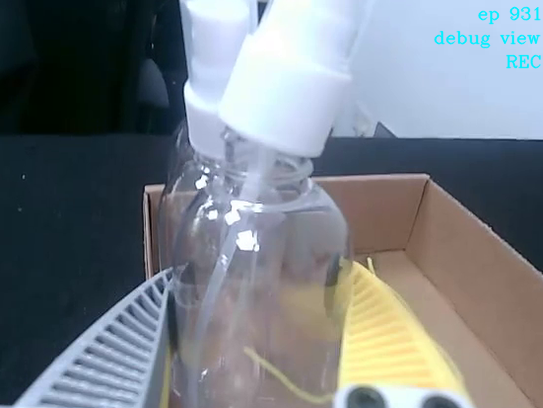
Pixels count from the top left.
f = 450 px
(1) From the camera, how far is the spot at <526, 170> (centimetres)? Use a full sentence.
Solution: Relative to the camera, the spot at <526, 170> sits at a depth of 45.5 cm.
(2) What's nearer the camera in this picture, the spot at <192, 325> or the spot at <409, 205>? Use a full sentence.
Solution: Of the spot at <192, 325> and the spot at <409, 205>, the shallower in depth is the spot at <192, 325>.
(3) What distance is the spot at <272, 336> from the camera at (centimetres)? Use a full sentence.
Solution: The range from the camera to the spot at <272, 336> is 9.8 cm.
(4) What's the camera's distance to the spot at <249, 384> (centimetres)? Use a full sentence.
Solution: Measured from the camera, the spot at <249, 384> is 10.3 cm away.
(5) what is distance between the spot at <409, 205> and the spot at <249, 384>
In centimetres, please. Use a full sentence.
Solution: The actual distance between the spot at <409, 205> and the spot at <249, 384> is close to 19.8 cm.
